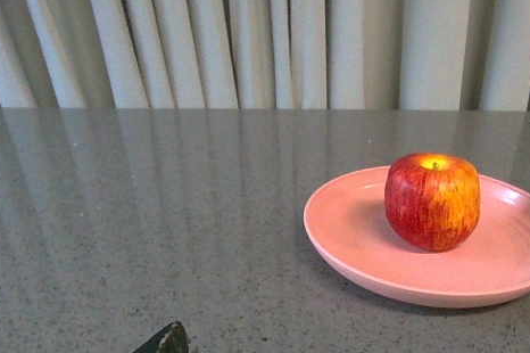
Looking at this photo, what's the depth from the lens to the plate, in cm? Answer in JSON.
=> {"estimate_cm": 33.1}
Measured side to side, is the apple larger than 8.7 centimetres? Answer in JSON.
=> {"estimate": false}
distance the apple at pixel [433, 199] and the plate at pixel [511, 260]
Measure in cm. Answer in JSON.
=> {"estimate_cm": 8.0}
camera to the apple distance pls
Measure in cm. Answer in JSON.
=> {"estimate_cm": 30.4}
